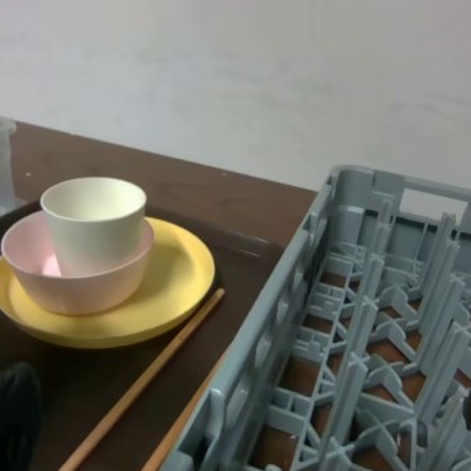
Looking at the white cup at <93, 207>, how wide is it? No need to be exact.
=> about 7 centimetres
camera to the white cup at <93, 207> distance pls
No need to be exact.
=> about 35 centimetres
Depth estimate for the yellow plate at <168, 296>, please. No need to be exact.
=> about 38 centimetres
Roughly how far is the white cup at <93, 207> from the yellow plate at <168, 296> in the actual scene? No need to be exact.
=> about 10 centimetres
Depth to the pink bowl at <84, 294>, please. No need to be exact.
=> about 33 centimetres
